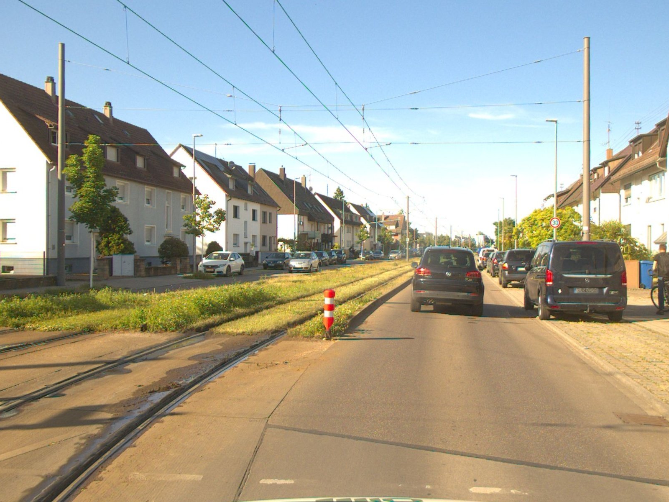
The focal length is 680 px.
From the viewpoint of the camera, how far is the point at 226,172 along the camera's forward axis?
254 ft

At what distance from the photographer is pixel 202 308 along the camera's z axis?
14.1m

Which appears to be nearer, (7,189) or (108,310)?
(108,310)

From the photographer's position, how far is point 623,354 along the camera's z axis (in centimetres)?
1079

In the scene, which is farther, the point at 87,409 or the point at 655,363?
the point at 655,363

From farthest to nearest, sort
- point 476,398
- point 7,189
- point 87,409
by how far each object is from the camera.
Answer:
point 7,189 > point 476,398 > point 87,409

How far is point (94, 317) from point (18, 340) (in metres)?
2.81

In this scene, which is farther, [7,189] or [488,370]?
[7,189]

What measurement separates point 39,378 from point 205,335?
13.9 feet

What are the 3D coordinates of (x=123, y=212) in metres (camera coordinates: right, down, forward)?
(-14.85, -2.60, 47.56)

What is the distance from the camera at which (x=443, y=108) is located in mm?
28478

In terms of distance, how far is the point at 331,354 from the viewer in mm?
9905

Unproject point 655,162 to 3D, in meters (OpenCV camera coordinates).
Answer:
(17.78, -4.68, 37.36)

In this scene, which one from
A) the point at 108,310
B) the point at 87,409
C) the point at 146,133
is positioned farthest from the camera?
the point at 146,133

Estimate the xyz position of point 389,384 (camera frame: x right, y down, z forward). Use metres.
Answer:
(0.64, 1.48, 7.91)

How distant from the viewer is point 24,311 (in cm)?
1367

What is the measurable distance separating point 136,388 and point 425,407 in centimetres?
311

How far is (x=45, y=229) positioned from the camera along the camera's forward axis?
38.7 metres

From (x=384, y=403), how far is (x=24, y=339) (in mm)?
7076

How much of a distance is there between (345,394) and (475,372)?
2312mm

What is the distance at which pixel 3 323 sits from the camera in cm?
1280

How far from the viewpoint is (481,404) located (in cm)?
704

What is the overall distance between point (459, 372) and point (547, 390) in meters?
1.33
